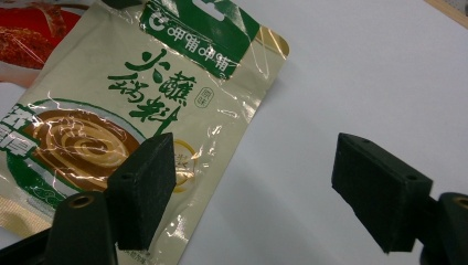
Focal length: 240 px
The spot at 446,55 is 0 millimetres above the table.
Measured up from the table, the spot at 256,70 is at 20 millimetres.
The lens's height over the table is 139 millimetres.
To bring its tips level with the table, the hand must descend 40 millimetres.
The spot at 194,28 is 29 millimetres above the table.
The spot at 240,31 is 33 millimetres above the table.
